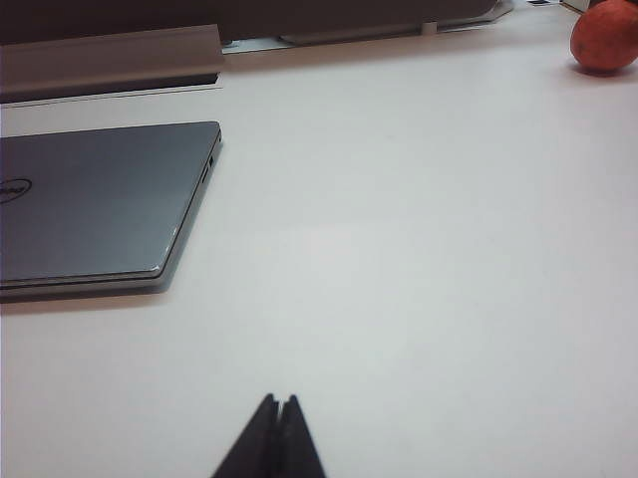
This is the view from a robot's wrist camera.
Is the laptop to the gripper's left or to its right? left
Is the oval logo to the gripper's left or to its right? left
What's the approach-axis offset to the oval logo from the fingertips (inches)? roughly 11.0 inches
